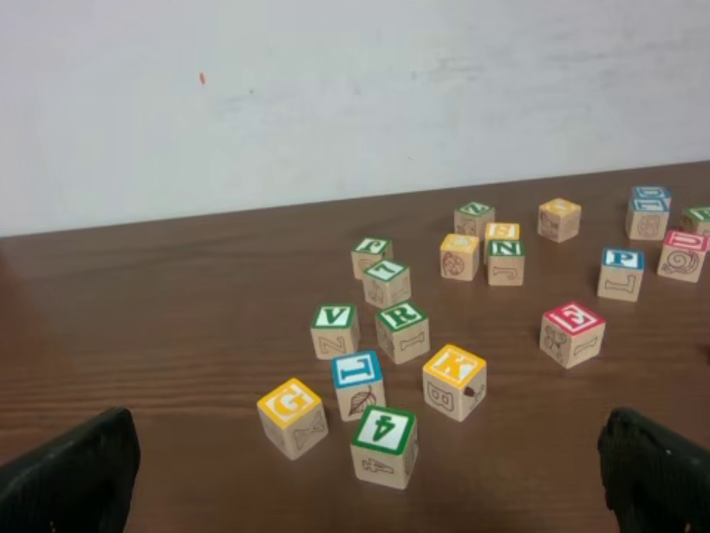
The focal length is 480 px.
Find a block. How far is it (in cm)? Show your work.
Location: (290, 406)
Opposite edges: (275, 389), (312, 446)
Apparent size = sqrt((312 - 275)^2 + (446 - 389)^2) = 68 px
Actual size ≈ 4.1 cm
Distance from the camera = focal length * actual size / apparent size = 480 * 4.1 / 68 = 28.9 cm
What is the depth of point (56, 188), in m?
0.613
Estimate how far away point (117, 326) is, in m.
0.434
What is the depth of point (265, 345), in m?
0.387
